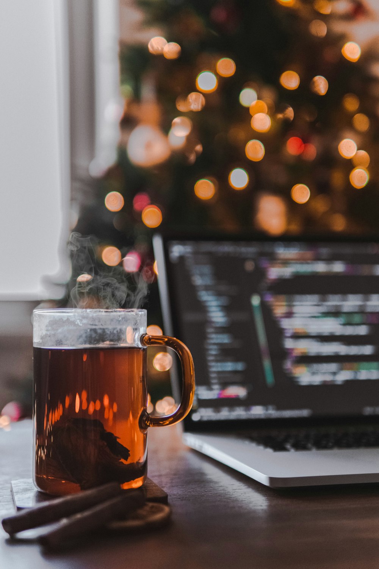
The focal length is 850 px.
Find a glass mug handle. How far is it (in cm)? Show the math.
Pixel: (186, 382)
Opposite edges: (170, 424), (174, 338)
Size in pixels = √((174 − 170)² + (424 − 338)²) = 86 px
True size ≈ 6.1 cm
Depth = focal length × true size ÷ size in pixels = 850 × 6.1 ÷ 86 = 60.3 cm
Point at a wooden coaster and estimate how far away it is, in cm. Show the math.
Pixel: (37, 497)
Opposite edges: (12, 494), (166, 492)
Size in pixels = √((166 − 12)² + (494 − 492)²) = 154 px
True size ≈ 10.5 cm
Depth = focal length × true size ÷ size in pixels = 850 × 10.5 ÷ 154 = 58.0 cm
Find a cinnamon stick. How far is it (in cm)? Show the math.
Pixel: (94, 517)
Opposite edges: (40, 543), (145, 494)
Size in pixels = √((145 − 40)² + (543 − 494)²) = 116 px
True size ≈ 6.8 cm
Depth = focal length × true size ÷ size in pixels = 850 × 6.8 ÷ 116 = 49.8 cm
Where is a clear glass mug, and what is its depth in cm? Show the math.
Pixel: (96, 397)
Opposite edges: (84, 488), (106, 310)
Size in pixels = √((106 − 84)² + (488 − 310)²) = 179 px
True size ≈ 12.2 cm
Depth = focal length × true size ÷ size in pixels = 850 × 12.2 ÷ 179 = 57.9 cm
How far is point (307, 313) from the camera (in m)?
0.861
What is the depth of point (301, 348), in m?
0.846
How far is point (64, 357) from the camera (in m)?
0.575
